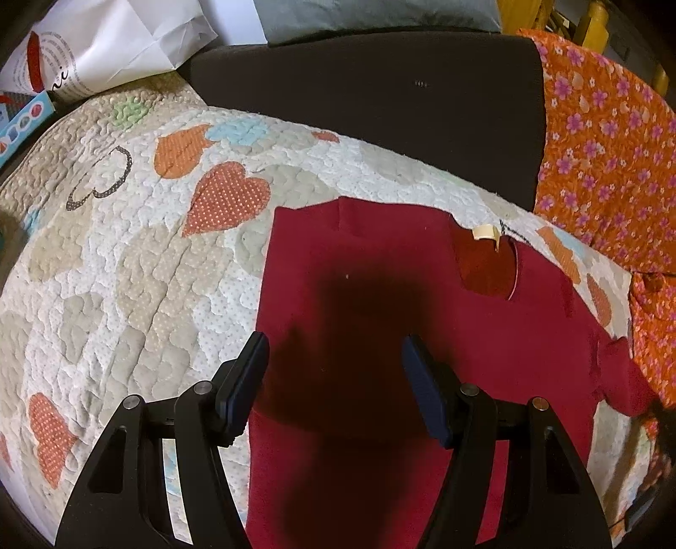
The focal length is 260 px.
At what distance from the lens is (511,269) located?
9.27 inches

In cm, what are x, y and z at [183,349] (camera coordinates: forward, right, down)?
(17.0, -11.6, 5.5)

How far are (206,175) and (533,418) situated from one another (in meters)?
0.32

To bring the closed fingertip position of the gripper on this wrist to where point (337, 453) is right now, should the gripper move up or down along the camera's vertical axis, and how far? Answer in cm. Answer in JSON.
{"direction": "down", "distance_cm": 8.2}

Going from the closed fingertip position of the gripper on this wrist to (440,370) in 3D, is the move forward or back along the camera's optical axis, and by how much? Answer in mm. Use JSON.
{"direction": "back", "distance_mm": 44}

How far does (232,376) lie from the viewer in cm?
8.3

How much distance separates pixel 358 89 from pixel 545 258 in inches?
13.33

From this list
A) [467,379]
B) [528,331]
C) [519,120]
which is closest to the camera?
[467,379]

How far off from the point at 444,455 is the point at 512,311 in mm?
150

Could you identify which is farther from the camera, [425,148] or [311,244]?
[425,148]

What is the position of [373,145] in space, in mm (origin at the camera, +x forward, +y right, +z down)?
(338, 55, -189)

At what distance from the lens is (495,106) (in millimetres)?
246

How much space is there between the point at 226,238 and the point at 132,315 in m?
0.11

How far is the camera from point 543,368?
18.8cm

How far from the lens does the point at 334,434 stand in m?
0.15

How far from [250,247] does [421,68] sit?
313mm

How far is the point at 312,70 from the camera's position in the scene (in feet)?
0.94

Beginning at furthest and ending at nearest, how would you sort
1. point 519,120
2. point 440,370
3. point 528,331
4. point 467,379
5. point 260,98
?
1. point 260,98
2. point 519,120
3. point 528,331
4. point 467,379
5. point 440,370

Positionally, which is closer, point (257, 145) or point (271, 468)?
point (271, 468)

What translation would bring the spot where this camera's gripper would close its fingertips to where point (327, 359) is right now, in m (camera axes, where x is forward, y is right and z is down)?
(0.040, -0.005, 0.021)

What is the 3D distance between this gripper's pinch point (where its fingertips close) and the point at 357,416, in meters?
0.07

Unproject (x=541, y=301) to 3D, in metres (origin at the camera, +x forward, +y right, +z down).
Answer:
(0.223, 0.230, 0.027)

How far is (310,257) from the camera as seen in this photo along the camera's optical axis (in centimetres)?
20.1

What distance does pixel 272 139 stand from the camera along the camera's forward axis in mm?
290

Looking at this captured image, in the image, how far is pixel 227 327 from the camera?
0.19m

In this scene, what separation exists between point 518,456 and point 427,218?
21.9 centimetres

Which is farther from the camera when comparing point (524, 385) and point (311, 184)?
point (311, 184)
